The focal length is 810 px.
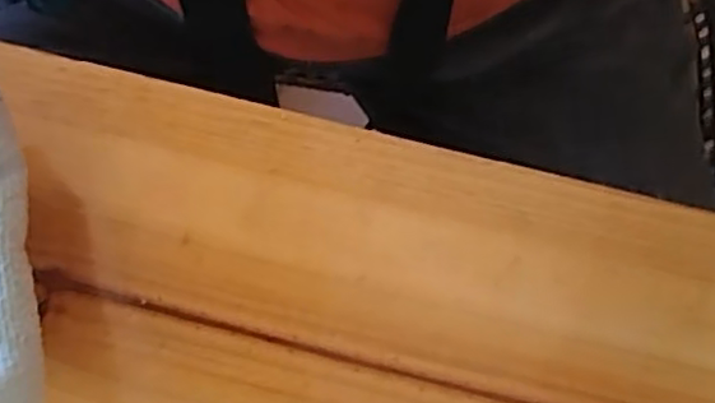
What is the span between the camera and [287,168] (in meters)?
0.309

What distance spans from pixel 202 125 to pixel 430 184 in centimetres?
9.0

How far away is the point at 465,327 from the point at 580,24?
20.6 centimetres

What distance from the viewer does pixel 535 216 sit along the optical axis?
315 millimetres

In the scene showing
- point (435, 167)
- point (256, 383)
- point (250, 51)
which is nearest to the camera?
point (256, 383)

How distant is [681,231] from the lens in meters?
0.320

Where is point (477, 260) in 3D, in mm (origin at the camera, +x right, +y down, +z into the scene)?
(43, 22, 310)

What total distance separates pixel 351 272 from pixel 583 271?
0.285 ft

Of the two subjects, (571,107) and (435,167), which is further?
(571,107)

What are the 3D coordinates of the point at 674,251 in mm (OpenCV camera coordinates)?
(116, 18, 318)

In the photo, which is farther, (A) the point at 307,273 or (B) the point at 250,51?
(B) the point at 250,51

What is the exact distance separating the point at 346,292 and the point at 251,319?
3.6cm

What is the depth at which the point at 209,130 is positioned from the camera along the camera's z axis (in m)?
0.309

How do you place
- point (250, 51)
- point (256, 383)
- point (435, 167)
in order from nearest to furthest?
point (256, 383), point (435, 167), point (250, 51)

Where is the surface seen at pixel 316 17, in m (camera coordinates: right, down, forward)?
(-0.020, -0.085, 0.374)

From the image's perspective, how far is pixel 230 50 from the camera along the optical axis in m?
0.407

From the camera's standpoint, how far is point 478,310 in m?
0.304

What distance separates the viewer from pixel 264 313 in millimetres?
292

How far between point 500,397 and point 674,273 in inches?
3.23

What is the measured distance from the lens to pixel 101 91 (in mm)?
308

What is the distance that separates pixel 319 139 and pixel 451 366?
0.317 ft

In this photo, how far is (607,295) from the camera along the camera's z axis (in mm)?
313
